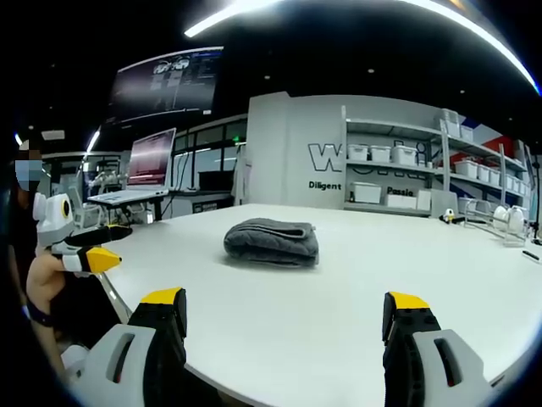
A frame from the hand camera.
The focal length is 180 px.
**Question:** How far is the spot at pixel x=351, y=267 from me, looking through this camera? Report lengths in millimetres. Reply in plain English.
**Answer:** The depth at the spot at pixel x=351, y=267 is 327 millimetres.

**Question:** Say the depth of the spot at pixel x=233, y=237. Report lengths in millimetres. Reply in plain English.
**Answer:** The distance between the lens and the spot at pixel x=233, y=237 is 330 millimetres.

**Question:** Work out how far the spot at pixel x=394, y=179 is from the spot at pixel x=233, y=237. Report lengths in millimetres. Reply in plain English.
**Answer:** distance from the spot at pixel x=394, y=179 to the spot at pixel x=233, y=237 is roughly 2893 millimetres

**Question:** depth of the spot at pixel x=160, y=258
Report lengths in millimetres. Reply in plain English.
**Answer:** The camera sees the spot at pixel x=160, y=258 at a depth of 314 millimetres.

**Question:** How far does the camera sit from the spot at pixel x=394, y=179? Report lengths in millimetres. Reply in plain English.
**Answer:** The spot at pixel x=394, y=179 sits 2434 millimetres from the camera.

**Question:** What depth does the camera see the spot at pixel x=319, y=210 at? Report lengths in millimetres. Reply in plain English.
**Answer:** In camera coordinates, the spot at pixel x=319, y=210 has a depth of 1118 millimetres.

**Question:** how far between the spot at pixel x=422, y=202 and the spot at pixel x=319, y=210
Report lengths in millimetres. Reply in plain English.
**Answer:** A straight line from the spot at pixel x=422, y=202 to the spot at pixel x=319, y=210 would be 1927 millimetres long.

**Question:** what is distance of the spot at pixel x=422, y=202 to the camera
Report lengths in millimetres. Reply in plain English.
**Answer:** From the viewpoint of this photo, the spot at pixel x=422, y=202 is 1945 millimetres away.

